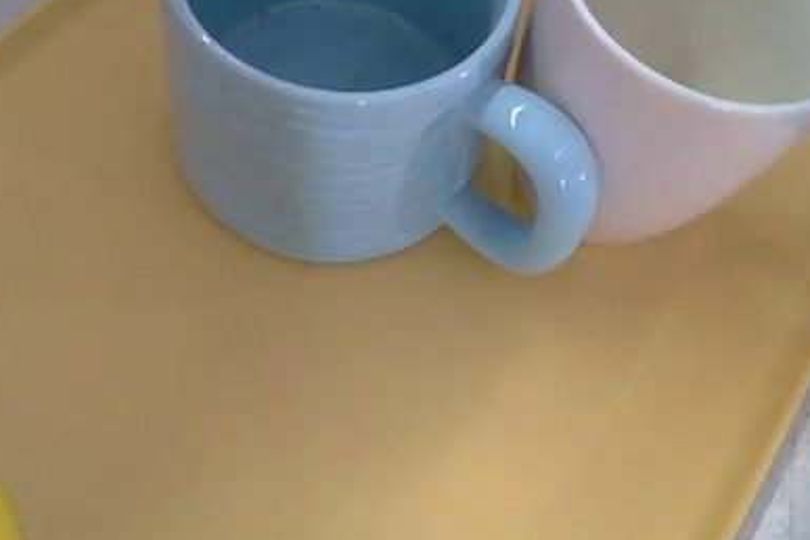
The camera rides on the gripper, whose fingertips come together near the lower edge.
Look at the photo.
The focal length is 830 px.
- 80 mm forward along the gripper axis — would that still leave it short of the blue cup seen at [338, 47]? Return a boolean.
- true
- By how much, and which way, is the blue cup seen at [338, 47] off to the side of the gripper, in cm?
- left 3.0 cm
